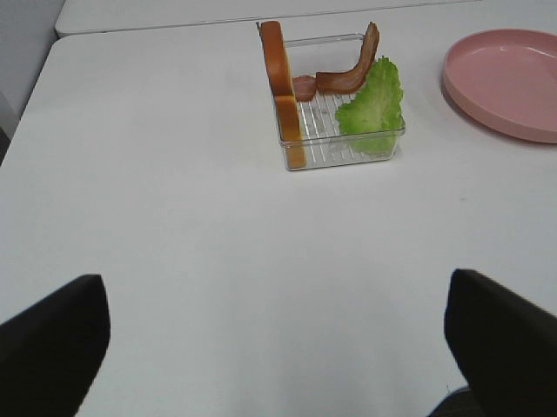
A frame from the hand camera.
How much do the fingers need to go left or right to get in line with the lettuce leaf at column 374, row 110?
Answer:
123 mm to the right
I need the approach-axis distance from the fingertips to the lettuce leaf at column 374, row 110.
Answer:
about 411 mm
